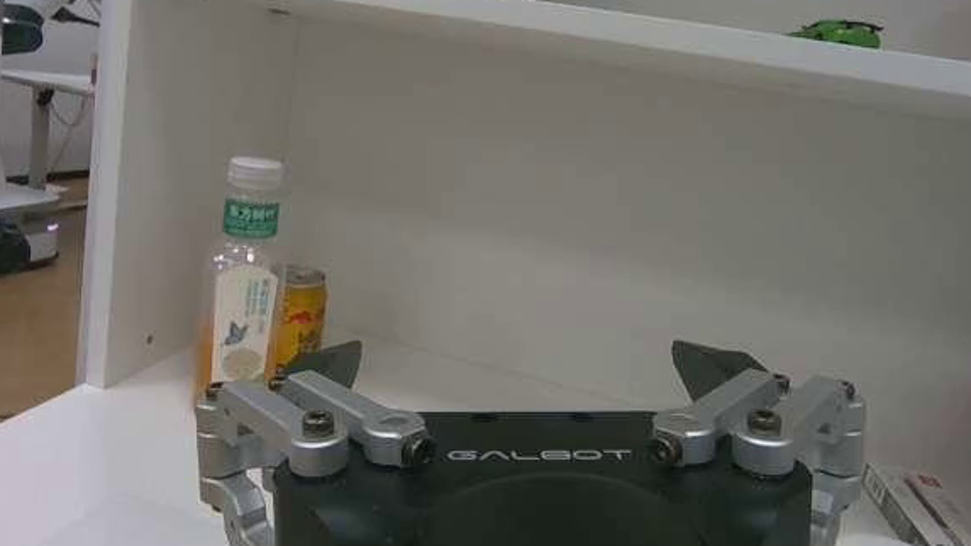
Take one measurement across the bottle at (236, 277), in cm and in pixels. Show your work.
Actual size ≈ 5.5 cm
Opposite edges: (205, 274), (281, 283)
Apparent size = √((281 − 205)² + (283 − 274)²) = 77 px
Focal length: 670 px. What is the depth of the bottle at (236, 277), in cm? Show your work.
Distance from the camera = focal length × actual size ÷ apparent size = 670 × 5.5 ÷ 77 = 47.9 cm
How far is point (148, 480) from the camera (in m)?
0.438
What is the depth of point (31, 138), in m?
3.381
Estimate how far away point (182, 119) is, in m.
0.558
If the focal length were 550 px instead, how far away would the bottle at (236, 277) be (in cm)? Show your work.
Distance from the camera = focal length × actual size ÷ apparent size = 550 × 5.5 ÷ 77 = 39.3 cm
